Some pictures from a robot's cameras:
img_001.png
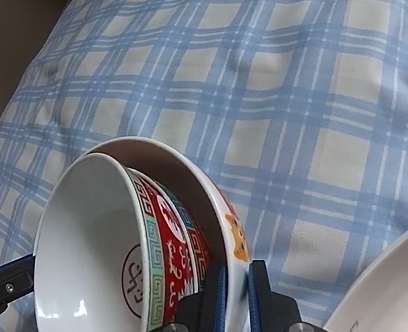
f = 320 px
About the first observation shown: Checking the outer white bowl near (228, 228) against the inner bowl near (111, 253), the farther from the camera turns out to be the inner bowl.
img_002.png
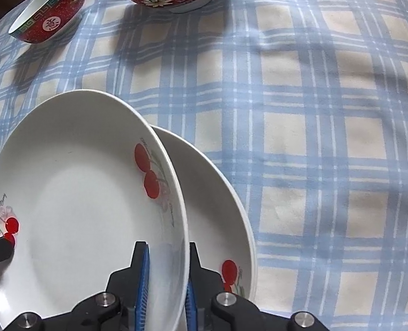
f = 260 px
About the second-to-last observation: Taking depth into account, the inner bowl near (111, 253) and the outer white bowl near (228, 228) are 8.4 centimetres apart.
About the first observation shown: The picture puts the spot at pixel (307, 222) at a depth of 15.3 centimetres.
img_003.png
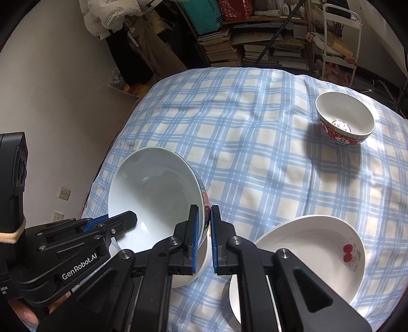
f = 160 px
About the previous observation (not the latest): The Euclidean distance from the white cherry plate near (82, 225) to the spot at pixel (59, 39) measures 23.3 centimetres.
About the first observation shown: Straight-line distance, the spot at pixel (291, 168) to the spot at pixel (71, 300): 14.6 centimetres.
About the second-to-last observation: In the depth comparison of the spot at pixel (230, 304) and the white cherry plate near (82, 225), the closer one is the spot at pixel (230, 304).
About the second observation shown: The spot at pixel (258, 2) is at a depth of 19.0 centimetres.
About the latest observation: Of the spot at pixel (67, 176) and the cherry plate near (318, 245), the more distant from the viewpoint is the spot at pixel (67, 176).
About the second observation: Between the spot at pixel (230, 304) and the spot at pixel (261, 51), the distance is 17.1 centimetres.
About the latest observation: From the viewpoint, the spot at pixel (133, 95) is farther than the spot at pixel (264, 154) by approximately 76.6 centimetres.
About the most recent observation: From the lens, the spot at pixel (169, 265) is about 6.3 centimetres away.
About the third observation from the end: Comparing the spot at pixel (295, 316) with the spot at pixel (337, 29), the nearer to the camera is the spot at pixel (295, 316).
